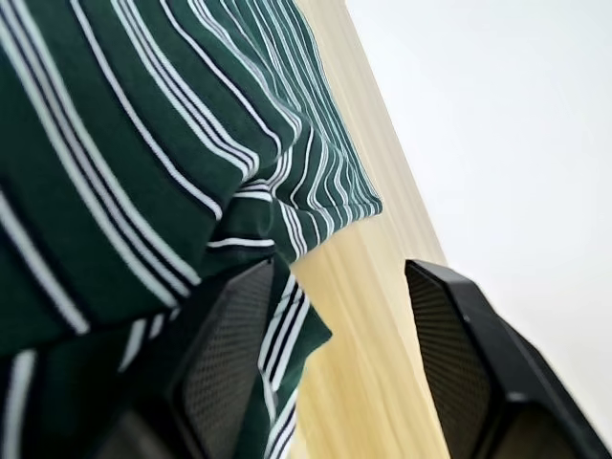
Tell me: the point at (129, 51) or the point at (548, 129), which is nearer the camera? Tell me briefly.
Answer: The closer one is the point at (129, 51).
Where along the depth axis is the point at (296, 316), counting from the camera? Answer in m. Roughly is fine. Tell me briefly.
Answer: Somewhere near 0.12 meters.
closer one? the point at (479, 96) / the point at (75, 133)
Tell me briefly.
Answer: Looks like the point at (75, 133).
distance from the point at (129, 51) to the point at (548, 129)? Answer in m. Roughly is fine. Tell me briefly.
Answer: That's roughly 0.66 meters.
